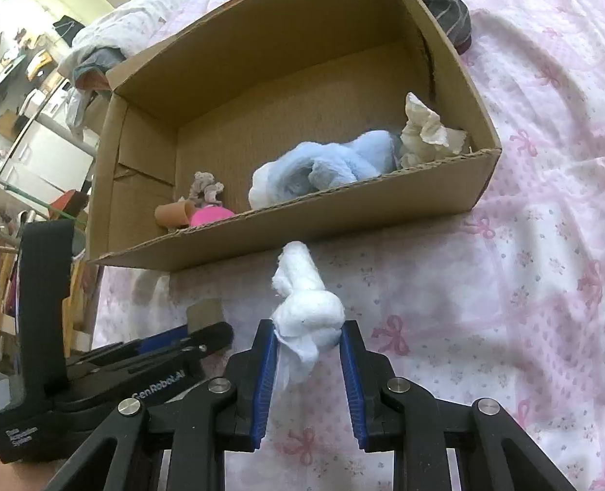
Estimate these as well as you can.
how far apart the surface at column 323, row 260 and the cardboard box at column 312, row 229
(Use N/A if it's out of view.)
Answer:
2.9 cm
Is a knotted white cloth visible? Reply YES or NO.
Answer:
YES
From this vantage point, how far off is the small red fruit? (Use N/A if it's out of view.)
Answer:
N/A
